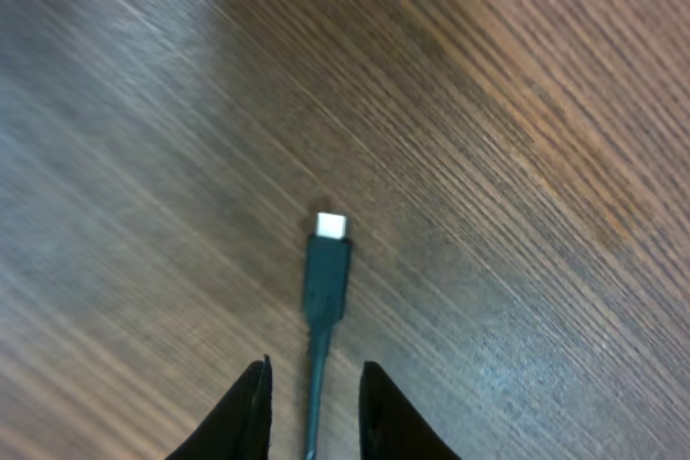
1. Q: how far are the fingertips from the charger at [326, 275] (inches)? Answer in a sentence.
The gap is 1.2in.
